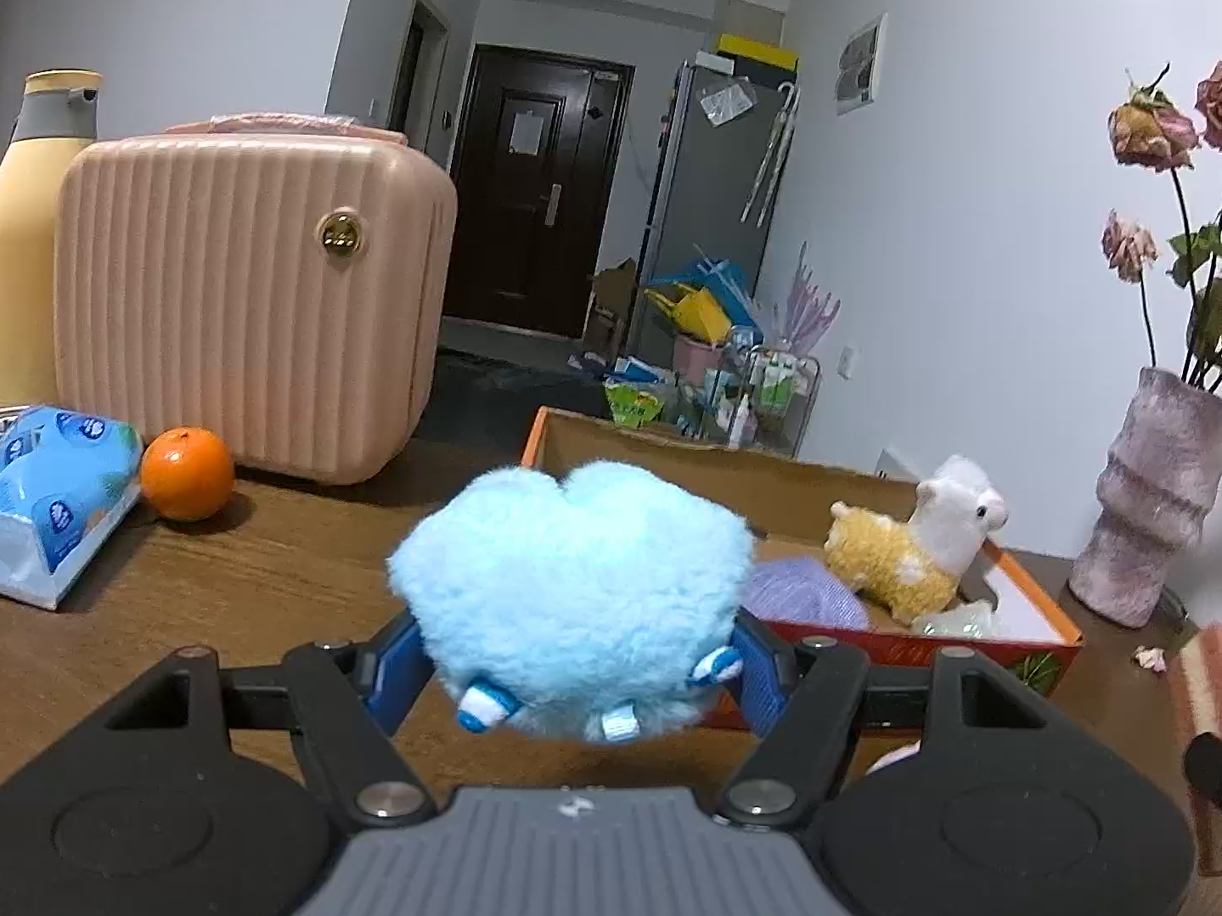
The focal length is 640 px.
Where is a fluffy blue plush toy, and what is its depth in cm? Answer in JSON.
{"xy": [574, 597], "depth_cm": 12.5}
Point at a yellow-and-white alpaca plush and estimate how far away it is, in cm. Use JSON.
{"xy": [914, 546], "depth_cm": 38.0}
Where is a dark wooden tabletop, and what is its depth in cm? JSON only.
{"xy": [260, 571], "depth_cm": 32.0}
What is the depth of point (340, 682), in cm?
8.9
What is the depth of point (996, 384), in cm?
101.5
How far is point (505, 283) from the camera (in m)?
4.604
